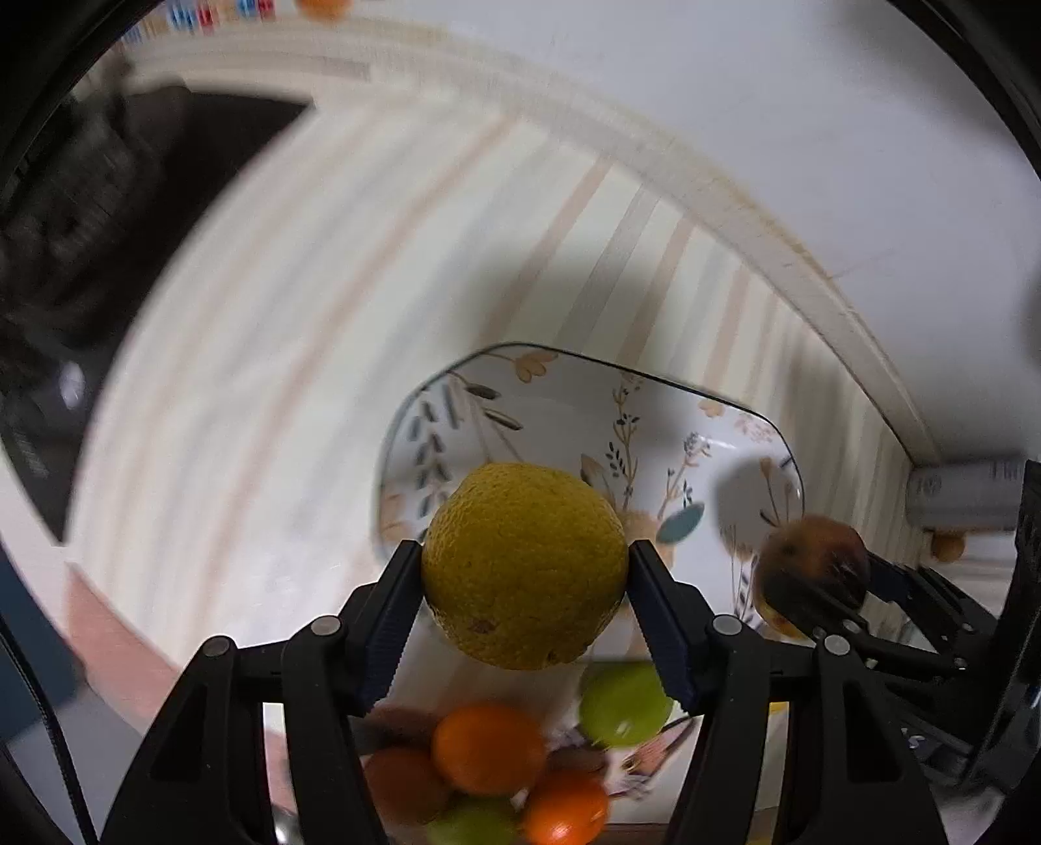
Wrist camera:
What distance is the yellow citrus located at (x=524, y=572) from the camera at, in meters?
approximately 0.093 meters
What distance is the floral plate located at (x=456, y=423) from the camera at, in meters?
approximately 0.192 meters
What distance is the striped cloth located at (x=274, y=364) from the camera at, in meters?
approximately 0.189 meters
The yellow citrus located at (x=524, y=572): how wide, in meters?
approximately 0.056 meters
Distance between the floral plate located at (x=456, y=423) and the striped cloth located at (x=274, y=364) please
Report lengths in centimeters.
approximately 11.2 centimeters
